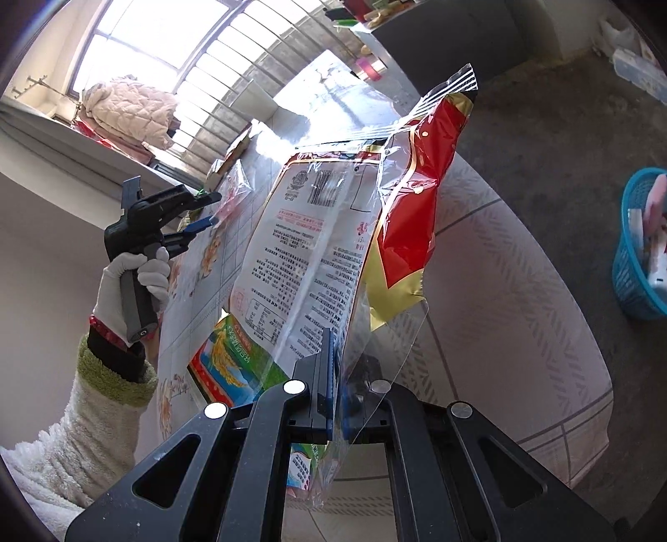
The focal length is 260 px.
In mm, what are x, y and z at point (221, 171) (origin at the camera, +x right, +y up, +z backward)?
(-254, 218, -469)

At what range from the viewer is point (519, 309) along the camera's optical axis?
3.37 inches

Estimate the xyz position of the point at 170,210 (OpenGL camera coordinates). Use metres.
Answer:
(-0.206, 0.077, -0.253)

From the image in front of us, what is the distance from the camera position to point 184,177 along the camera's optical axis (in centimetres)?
146.2

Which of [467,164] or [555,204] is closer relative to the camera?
[467,164]

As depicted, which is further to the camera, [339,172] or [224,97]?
[224,97]

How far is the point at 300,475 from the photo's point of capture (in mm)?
122

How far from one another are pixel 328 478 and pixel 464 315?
11.6cm

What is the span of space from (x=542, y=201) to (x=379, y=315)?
2.062 ft

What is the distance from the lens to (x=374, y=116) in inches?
7.83

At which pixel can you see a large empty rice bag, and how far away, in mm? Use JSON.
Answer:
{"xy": [317, 242], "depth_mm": 171}

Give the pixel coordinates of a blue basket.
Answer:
(642, 246)

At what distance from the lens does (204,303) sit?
0.317m

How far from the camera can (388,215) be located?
3.62 inches

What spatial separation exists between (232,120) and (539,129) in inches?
86.66

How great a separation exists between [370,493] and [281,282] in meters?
0.151

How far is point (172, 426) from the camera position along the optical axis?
0.294 meters

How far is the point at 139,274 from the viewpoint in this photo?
0.222 m
